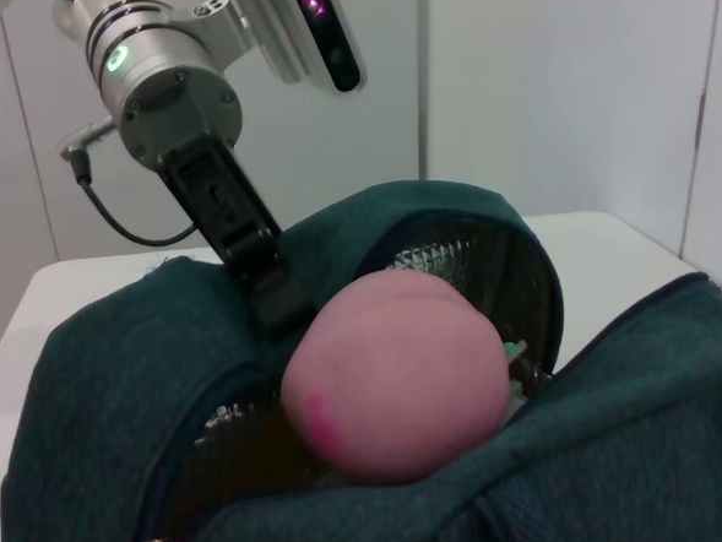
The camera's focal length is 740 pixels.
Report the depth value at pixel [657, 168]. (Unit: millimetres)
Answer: 686 millimetres
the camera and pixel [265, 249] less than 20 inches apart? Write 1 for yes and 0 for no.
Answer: 1
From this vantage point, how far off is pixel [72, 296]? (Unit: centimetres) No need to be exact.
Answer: 67 centimetres
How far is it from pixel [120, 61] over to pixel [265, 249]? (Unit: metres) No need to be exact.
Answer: 0.12 metres
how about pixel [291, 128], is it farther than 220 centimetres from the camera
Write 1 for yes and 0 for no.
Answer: 0
